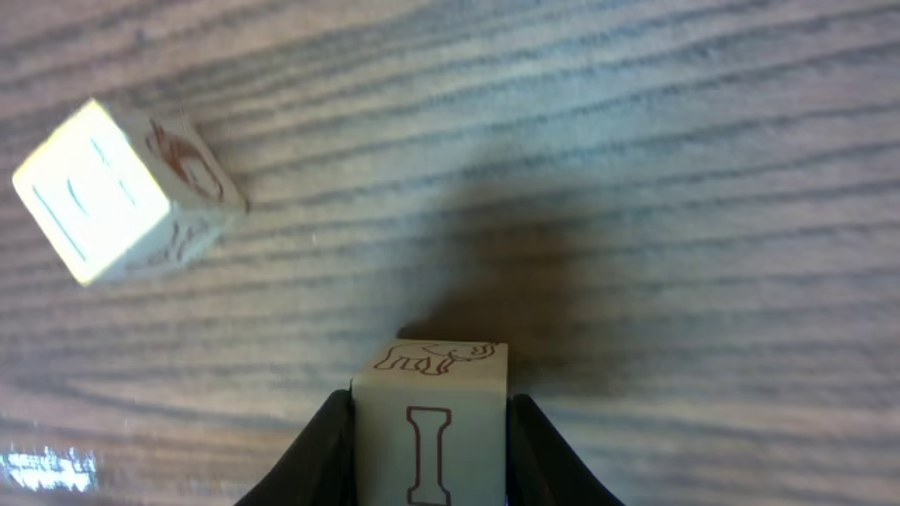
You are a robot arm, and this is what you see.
- the pale wooden cube at (132, 198) L/R: Left.
- the pale wooden cube at (132, 198) above/below tool axis (wrist cam): Up 41 millimeters.
